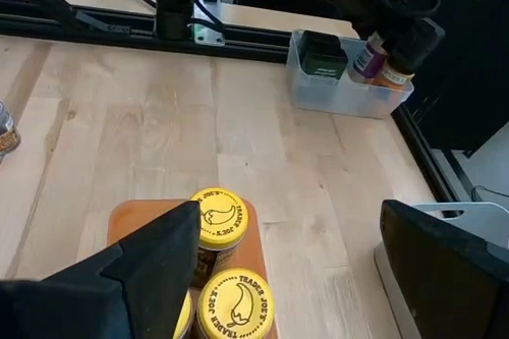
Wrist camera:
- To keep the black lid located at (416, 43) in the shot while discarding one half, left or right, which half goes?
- left
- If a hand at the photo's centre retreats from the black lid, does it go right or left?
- left
